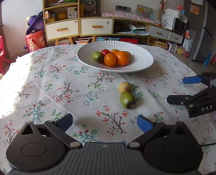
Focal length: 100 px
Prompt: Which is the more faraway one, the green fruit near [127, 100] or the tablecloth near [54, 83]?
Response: I think the tablecloth.

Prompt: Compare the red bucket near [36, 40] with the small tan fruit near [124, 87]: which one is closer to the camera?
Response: Going with the small tan fruit.

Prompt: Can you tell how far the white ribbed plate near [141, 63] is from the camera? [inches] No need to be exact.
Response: It's roughly 10 in from the lens.

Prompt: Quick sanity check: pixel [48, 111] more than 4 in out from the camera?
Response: Yes

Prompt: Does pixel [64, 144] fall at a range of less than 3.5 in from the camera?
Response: Yes

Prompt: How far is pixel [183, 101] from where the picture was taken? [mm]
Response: Approximately 127 mm.

